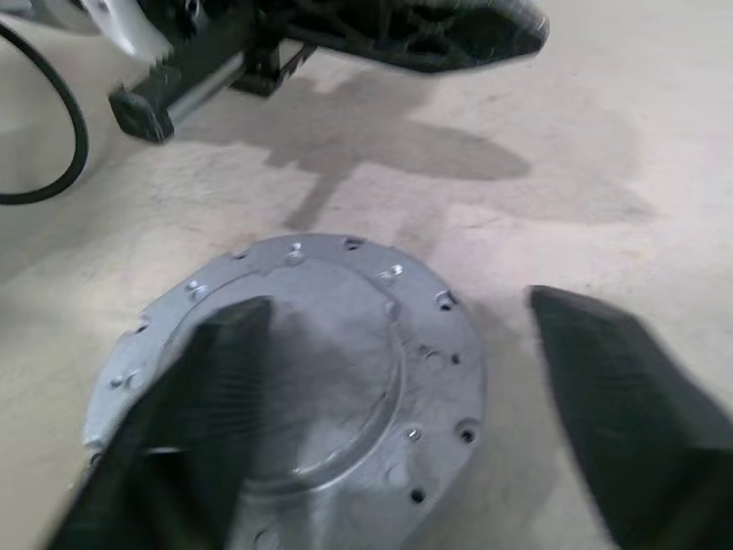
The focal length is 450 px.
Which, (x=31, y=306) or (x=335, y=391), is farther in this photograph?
(x=31, y=306)

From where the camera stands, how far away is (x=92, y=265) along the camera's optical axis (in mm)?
171

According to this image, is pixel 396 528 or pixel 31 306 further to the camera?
pixel 31 306

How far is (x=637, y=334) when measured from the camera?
0.072 meters

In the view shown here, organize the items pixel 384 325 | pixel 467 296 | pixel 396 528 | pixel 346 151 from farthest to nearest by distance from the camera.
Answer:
1. pixel 346 151
2. pixel 467 296
3. pixel 384 325
4. pixel 396 528

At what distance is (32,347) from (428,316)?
0.437 ft

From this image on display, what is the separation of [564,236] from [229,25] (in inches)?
4.76

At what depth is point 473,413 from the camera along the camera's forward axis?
9.5cm

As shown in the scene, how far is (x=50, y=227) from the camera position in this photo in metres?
0.188

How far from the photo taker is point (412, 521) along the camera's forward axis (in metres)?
0.082

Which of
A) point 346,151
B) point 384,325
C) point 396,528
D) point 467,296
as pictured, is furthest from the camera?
point 346,151

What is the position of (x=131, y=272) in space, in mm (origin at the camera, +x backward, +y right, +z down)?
(-165, -85, -1)

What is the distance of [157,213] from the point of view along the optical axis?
18.3 cm

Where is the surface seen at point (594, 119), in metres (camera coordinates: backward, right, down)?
(-0.188, 0.099, -0.065)

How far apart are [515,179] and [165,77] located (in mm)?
124

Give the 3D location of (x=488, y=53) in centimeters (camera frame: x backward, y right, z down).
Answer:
(-11.4, 3.3, -5.6)

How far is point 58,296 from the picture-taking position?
0.163m

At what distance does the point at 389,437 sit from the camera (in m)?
0.092

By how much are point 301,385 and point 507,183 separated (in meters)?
0.114

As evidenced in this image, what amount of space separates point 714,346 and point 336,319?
0.103 metres

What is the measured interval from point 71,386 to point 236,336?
0.086m

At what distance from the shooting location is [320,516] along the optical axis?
85 mm

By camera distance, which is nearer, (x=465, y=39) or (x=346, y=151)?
(x=465, y=39)
